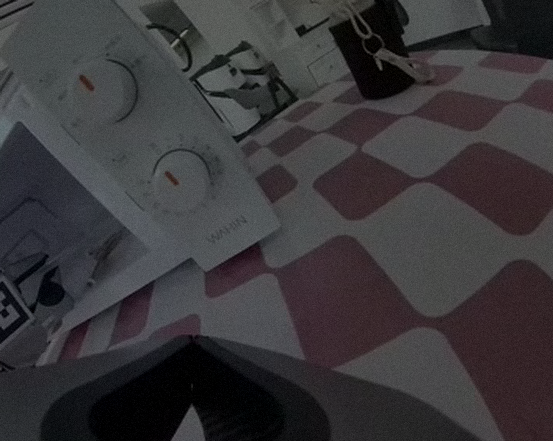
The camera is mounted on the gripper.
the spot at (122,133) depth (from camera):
12 cm
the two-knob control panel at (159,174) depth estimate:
13 cm
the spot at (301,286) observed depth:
16 cm
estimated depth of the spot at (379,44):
24 cm
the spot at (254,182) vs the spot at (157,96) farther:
the spot at (254,182)
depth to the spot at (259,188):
18 cm
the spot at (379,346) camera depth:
11 cm
